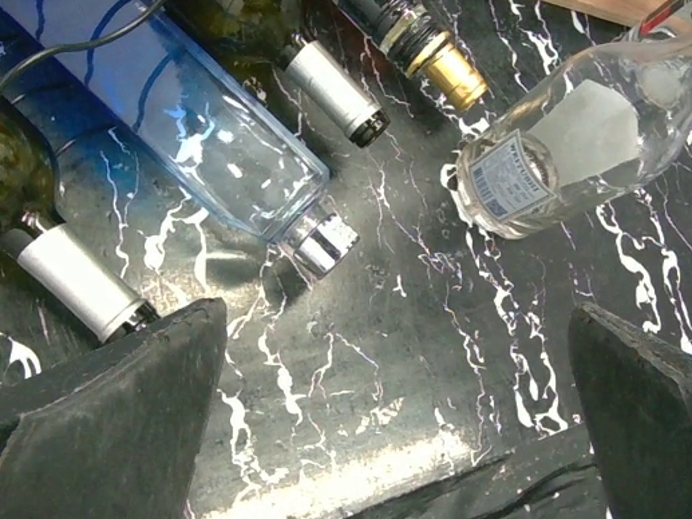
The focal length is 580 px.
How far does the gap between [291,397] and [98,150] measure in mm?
193

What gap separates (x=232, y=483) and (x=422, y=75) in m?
0.321

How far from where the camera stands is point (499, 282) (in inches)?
16.94

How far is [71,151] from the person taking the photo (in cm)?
36.3

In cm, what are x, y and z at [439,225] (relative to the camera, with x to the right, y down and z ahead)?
(7.0, -2.5, 42.6)

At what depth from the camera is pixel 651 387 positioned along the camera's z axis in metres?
0.097

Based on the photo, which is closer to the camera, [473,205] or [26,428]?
[26,428]

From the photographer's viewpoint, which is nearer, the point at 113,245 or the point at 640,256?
the point at 113,245

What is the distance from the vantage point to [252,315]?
372 mm

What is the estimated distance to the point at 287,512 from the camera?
35.1cm

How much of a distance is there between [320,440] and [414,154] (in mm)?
214

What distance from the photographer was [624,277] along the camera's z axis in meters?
0.468

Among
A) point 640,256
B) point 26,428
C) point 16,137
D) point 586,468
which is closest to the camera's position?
point 26,428

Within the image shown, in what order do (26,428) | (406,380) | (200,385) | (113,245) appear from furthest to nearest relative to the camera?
(406,380), (113,245), (200,385), (26,428)

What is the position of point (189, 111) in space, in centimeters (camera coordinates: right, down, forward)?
(-7.9, -7.6, 30.2)

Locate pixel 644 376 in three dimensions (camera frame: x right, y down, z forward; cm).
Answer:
(5.4, 2.1, 9.9)

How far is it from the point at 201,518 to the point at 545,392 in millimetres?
248

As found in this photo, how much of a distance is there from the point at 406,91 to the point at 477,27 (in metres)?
0.101

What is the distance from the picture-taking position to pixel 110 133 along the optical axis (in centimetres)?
37.3

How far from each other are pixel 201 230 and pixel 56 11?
0.141 meters

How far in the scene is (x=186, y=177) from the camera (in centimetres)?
30.1

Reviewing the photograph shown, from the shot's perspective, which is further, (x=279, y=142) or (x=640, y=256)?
(x=640, y=256)

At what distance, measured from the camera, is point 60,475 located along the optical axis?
0.275 feet
